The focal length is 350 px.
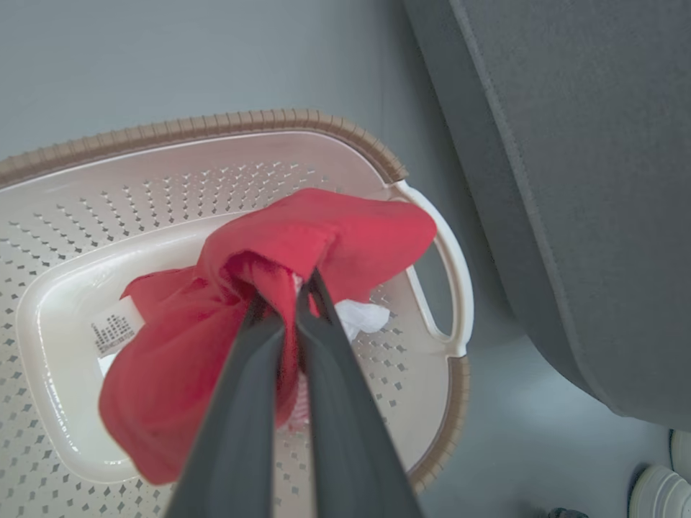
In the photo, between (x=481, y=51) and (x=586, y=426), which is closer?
(x=481, y=51)

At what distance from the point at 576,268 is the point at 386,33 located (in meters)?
0.337

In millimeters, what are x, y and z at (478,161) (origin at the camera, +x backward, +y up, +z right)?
(-364, 97, 131)

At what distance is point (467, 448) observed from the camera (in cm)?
41.5

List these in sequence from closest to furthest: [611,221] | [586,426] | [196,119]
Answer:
[196,119], [611,221], [586,426]

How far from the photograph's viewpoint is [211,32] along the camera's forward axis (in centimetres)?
33.4

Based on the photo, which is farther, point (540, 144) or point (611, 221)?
point (540, 144)

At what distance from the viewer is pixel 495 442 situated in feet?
1.418

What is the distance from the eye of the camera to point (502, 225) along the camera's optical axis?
14.23 inches

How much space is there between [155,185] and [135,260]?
0.305 feet

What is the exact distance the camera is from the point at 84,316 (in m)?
0.260

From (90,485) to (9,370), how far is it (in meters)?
0.100

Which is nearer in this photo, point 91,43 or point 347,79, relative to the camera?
point 91,43

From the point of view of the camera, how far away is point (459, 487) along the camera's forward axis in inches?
16.04

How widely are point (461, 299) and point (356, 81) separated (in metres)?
0.301

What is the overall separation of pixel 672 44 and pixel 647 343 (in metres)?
0.195

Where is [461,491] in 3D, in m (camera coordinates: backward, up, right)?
(-0.408, -0.259, 0.128)

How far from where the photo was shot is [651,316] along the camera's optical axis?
0.262 meters

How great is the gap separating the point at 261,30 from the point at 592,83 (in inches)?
11.98

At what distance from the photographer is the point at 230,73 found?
33.8 centimetres

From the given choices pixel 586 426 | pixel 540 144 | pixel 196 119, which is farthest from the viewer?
pixel 586 426

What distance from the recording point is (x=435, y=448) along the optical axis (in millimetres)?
209

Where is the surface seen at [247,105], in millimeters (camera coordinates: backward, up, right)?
(-342, 156, -99)
